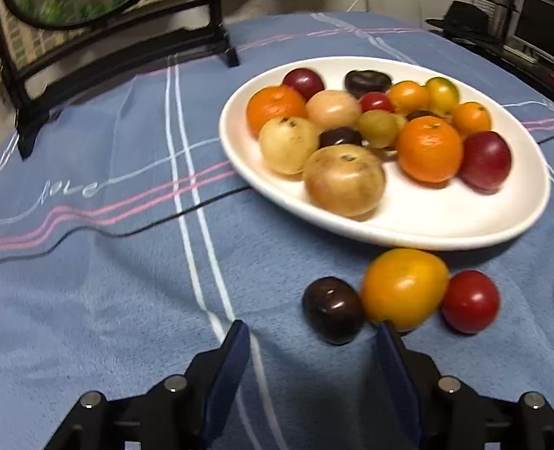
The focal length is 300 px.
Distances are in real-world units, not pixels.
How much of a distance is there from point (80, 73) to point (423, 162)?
0.483m

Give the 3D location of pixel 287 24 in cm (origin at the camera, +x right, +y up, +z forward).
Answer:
(0.9, 38.4, 48.6)

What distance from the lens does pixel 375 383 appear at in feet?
0.370

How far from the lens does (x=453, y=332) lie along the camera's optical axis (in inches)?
4.81

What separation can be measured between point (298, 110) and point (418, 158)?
0.293ft

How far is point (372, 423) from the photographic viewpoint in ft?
0.330

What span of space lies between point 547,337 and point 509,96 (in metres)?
0.333

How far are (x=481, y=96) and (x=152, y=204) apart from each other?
1.020 feet

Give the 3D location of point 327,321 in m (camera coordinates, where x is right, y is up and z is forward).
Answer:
(0.020, -0.040, 0.119)

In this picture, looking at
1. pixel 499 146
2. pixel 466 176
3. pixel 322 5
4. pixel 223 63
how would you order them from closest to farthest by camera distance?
pixel 499 146 → pixel 466 176 → pixel 223 63 → pixel 322 5

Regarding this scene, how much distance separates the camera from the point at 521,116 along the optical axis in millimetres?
251

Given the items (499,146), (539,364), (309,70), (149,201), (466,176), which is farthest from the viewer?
(309,70)

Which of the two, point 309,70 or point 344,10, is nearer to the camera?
point 309,70

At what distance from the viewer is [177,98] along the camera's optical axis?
31.9 centimetres

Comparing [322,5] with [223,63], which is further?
[322,5]

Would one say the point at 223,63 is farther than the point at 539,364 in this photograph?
Yes

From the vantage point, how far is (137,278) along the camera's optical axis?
0.499 ft

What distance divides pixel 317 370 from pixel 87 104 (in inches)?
18.29

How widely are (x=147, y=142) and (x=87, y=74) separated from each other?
258 millimetres

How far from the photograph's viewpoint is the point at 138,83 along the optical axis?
1.246 feet

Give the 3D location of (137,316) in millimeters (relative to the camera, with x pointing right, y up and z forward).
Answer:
(-72, -44, 136)

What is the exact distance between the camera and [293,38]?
1.388 ft

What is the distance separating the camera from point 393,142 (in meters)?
0.185
